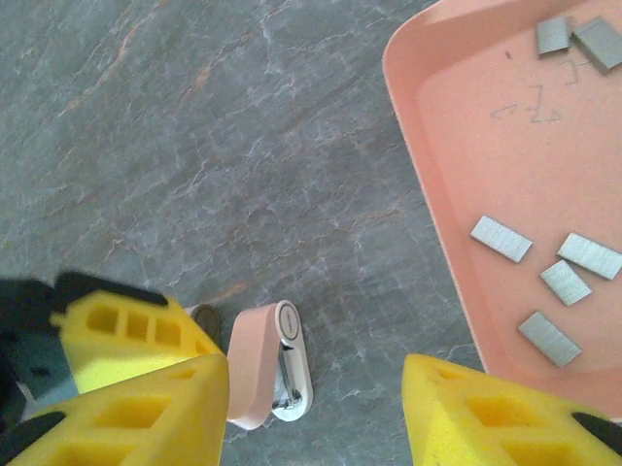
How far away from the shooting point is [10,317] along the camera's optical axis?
115 millimetres

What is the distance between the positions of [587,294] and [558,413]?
0.12m

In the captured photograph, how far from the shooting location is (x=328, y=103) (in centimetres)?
24.2

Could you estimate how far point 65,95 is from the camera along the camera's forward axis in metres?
0.38

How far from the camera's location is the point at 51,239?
350 mm

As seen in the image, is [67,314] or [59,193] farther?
[59,193]

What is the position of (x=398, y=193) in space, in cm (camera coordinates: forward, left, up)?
(21.4, -4.7, 2.0)

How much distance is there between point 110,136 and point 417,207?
0.915 ft

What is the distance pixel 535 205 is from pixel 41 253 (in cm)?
40.3

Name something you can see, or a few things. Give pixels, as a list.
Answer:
- pink tray [436,183]

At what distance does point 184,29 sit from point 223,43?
1.96 inches

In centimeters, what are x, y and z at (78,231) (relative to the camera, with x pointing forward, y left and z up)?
(33.5, 21.0, -0.1)

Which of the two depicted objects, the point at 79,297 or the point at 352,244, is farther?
the point at 352,244

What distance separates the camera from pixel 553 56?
187 mm

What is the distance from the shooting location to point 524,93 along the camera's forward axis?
0.19 metres

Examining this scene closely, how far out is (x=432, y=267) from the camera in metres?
0.20

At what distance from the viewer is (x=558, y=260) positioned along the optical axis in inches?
6.82

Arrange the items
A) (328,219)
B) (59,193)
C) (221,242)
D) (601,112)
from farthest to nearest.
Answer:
(59,193) → (221,242) → (328,219) → (601,112)
